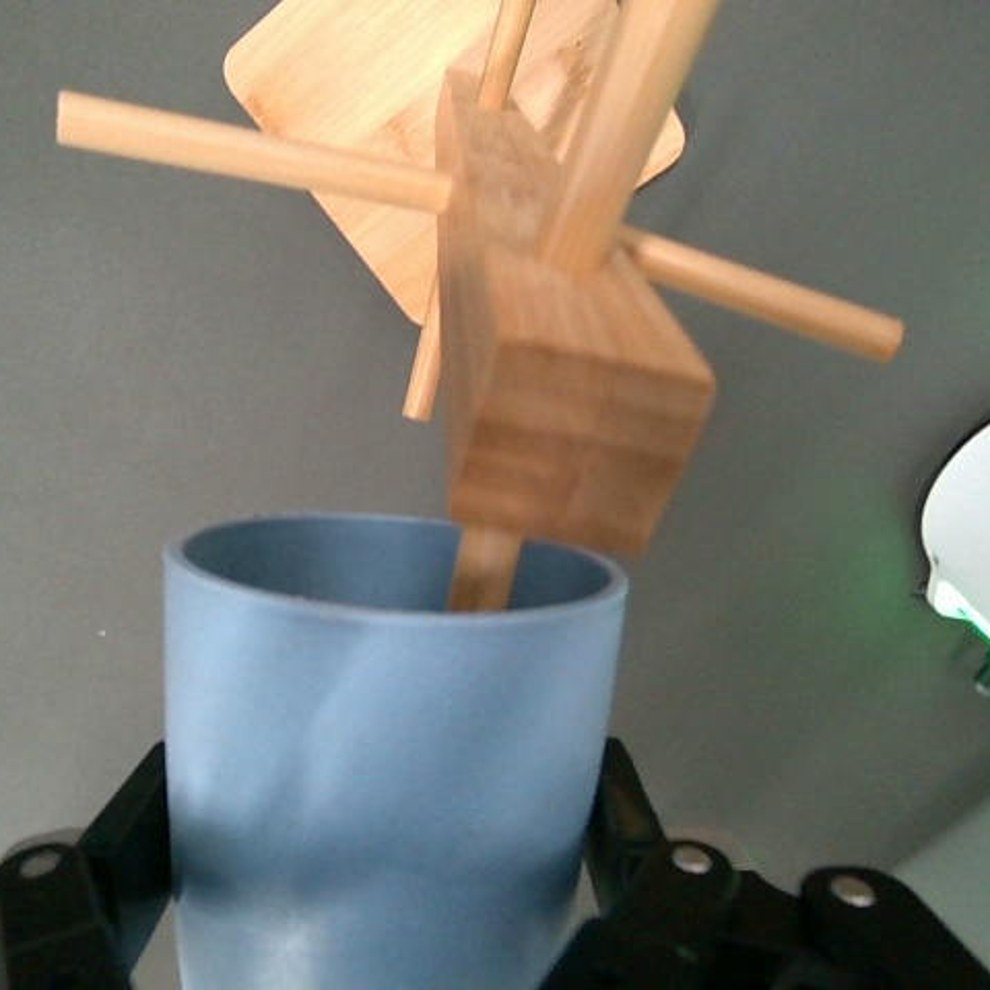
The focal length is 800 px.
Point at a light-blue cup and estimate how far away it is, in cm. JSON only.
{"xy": [384, 753], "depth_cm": 9.9}
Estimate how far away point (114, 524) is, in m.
0.507
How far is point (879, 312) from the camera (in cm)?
42.9
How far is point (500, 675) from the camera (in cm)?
9.9
